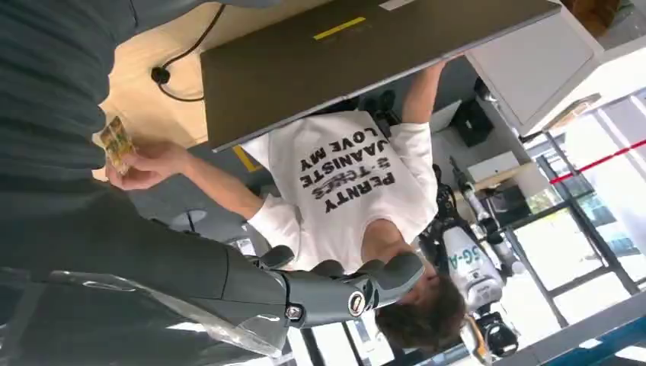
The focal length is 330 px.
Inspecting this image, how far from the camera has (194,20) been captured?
417 millimetres

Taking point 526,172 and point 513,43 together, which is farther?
point 526,172

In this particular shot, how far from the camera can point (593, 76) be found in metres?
0.440

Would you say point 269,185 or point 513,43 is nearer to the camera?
point 513,43

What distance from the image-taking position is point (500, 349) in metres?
1.712

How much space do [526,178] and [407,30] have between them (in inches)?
106.08

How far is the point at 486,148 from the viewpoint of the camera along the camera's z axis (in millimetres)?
2800

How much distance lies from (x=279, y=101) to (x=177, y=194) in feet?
7.306

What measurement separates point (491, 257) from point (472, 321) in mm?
394

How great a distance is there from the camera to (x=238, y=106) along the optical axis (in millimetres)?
327

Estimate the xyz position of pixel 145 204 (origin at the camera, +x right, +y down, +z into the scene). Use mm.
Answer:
(-1217, 134, 2247)

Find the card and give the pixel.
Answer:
[114, 143]

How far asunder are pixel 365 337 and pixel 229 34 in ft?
15.283

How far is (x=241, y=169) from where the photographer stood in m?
2.416

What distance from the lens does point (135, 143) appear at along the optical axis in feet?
1.904

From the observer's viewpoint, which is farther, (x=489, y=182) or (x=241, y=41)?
(x=489, y=182)

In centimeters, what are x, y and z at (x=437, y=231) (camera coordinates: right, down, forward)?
(65.6, 26.6, 189.6)

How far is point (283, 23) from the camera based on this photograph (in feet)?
1.509
